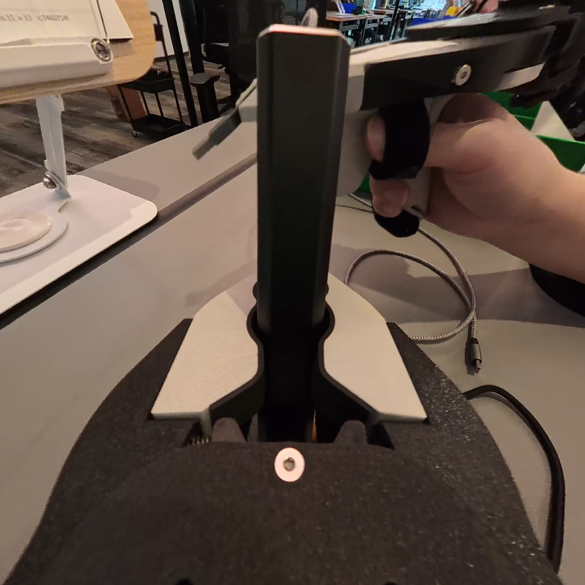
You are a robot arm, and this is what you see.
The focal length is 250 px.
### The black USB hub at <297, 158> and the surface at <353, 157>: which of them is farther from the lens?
The surface at <353, 157>.

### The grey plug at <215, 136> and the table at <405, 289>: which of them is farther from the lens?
The table.

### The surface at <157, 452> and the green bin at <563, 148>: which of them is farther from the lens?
The green bin at <563, 148>.

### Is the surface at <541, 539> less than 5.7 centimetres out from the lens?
no

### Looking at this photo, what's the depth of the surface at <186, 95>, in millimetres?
1552 millimetres or so.

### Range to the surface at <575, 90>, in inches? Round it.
54 inches.

